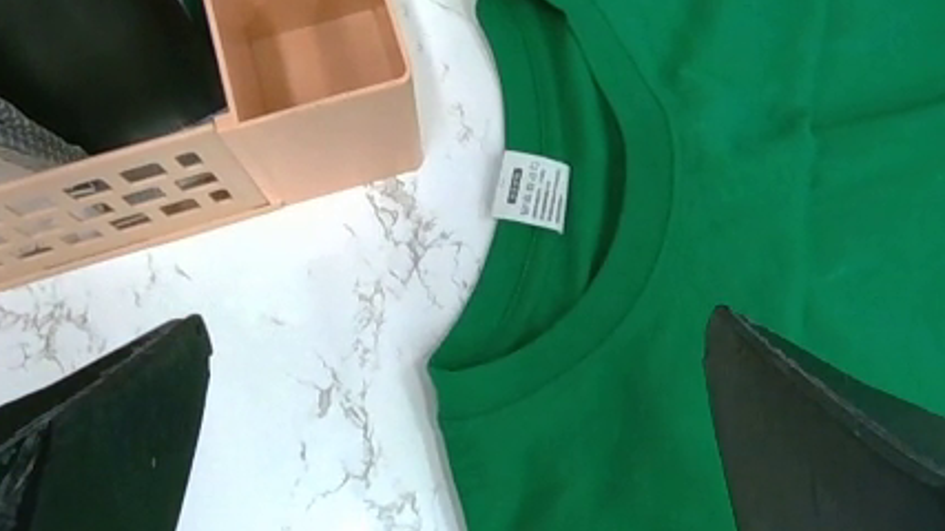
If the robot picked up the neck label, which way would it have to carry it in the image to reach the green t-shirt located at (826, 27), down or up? Up.
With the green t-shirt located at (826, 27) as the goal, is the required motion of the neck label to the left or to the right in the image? Right.
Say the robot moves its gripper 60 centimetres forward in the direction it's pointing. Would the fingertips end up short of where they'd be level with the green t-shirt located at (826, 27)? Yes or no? No.
